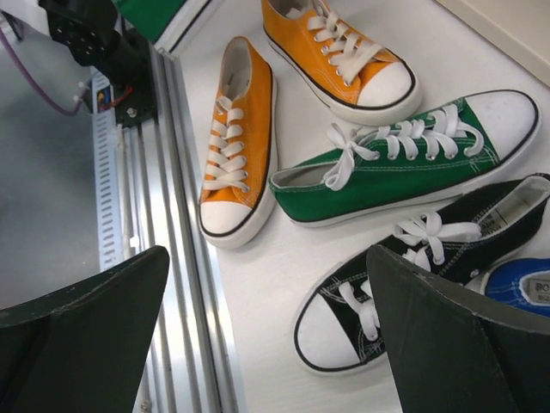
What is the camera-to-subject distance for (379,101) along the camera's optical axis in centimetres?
35.1

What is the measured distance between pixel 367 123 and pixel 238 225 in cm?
18.2

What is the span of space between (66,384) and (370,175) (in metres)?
0.288

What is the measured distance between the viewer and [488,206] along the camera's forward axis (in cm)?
27.3

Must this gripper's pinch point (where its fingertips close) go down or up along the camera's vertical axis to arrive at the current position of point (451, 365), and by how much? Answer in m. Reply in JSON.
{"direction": "down", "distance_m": 0.018}

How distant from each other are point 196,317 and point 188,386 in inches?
2.82

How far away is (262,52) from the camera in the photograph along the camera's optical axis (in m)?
0.476

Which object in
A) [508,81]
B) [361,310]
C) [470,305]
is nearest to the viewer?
[470,305]

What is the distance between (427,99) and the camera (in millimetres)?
376

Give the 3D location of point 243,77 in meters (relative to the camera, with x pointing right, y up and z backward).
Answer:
(-0.038, 0.159, -0.407)

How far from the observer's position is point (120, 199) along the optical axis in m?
0.470

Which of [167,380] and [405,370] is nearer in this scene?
[405,370]

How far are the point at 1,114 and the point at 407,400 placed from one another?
0.804 meters

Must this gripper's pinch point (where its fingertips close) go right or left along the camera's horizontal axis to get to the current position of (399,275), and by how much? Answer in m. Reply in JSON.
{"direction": "right", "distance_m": 0.046}

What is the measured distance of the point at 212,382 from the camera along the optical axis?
1.173 feet

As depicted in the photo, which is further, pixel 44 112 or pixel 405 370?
pixel 44 112

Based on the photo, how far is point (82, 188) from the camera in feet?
1.652

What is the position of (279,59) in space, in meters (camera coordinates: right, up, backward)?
(0.007, 0.206, -0.462)

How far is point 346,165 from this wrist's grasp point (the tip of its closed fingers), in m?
0.161

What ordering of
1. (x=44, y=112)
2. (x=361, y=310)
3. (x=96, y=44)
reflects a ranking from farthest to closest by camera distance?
(x=44, y=112)
(x=96, y=44)
(x=361, y=310)

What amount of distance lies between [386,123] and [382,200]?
0.092m

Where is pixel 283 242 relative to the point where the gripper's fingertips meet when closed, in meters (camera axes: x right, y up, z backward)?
(0.013, -0.017, -0.230)

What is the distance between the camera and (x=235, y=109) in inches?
14.37

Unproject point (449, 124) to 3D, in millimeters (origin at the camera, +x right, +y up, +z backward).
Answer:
(160, 78, -306)

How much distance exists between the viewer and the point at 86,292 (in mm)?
91

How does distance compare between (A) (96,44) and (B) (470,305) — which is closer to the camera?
(B) (470,305)

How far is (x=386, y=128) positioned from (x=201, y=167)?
0.248 meters
